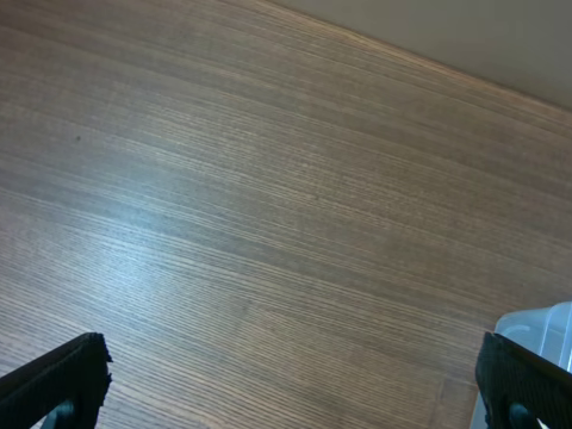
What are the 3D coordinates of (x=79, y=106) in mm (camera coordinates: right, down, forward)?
(-188, -98, 355)

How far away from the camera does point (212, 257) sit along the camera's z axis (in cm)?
31.9

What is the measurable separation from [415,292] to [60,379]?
0.940 feet

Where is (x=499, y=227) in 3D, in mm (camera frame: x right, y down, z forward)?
(191, 11, 338)

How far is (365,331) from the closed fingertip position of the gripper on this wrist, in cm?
22.9

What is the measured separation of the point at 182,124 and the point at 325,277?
18.7 centimetres

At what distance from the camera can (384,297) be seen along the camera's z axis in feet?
1.036

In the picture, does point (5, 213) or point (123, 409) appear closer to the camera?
point (123, 409)

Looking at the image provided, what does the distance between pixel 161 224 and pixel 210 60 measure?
0.168m

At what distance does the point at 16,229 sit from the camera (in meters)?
0.320

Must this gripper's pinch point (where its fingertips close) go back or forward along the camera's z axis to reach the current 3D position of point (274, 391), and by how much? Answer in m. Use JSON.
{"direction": "forward", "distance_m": 0.196}

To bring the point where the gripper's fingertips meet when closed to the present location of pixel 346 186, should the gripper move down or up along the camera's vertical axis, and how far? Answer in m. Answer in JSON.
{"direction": "up", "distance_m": 0.059}

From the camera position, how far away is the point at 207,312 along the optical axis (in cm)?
30.6

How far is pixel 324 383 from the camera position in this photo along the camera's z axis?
0.295 metres

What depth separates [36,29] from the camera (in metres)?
0.377

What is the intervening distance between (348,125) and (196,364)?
0.244m

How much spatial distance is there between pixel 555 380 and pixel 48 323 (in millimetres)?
332

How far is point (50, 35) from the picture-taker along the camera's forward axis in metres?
0.376

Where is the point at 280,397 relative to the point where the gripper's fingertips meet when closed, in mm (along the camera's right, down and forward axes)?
(-5, 104, 195)

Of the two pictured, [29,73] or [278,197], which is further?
[29,73]

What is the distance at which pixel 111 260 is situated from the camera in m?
0.315

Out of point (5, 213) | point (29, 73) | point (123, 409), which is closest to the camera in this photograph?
point (123, 409)

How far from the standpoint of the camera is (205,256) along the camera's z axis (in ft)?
1.048

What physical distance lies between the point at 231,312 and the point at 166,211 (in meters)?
0.102

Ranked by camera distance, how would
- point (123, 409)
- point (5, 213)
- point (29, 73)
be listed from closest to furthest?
1. point (123, 409)
2. point (5, 213)
3. point (29, 73)

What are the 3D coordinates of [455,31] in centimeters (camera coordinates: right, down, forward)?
(15.2, -16.3, 33.9)

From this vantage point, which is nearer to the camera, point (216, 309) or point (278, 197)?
point (216, 309)
